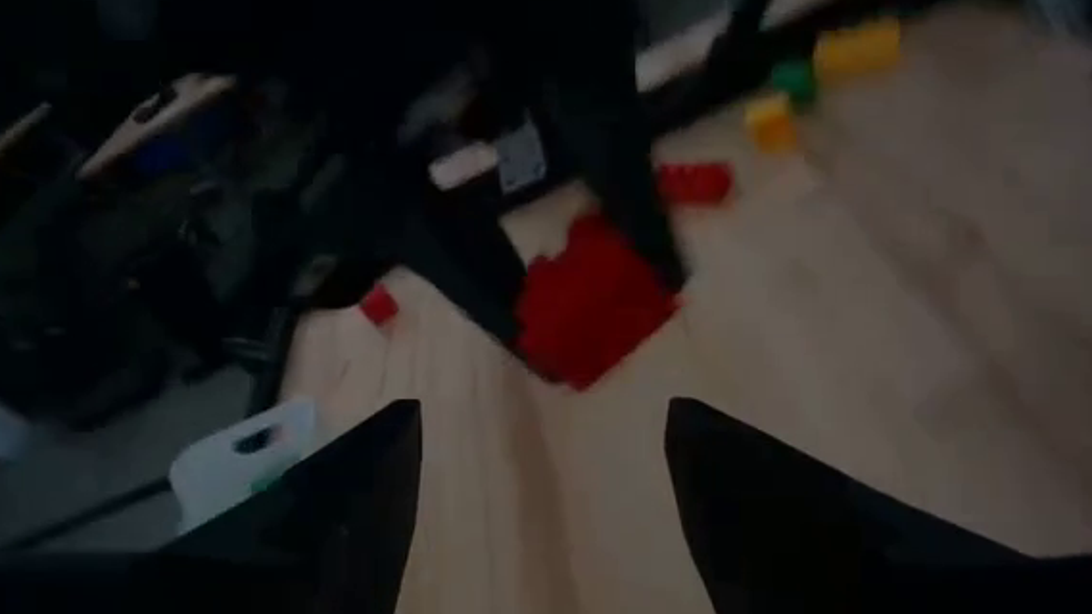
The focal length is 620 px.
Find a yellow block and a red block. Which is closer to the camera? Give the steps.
Yellow block: at (768, 114), depth ~ 50.8 cm
Red block: at (384, 307), depth ~ 62.6 cm
Compare the depths: 50.8 < 62.6
Closer: yellow block
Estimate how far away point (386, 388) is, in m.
0.557
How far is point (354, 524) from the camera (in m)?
0.068
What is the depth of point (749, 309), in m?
0.423
